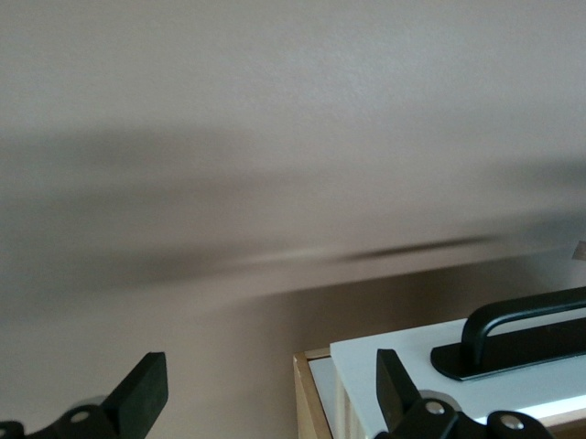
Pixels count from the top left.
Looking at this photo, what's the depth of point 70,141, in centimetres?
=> Looks like 27 centimetres.
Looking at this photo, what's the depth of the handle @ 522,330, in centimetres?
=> Looks like 24 centimetres.
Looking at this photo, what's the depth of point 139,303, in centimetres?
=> Looks like 32 centimetres.
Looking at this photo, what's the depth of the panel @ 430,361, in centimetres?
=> Looks like 22 centimetres.
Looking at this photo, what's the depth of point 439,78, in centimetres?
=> Looks like 31 centimetres.
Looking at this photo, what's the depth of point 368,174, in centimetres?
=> Looks like 33 centimetres.
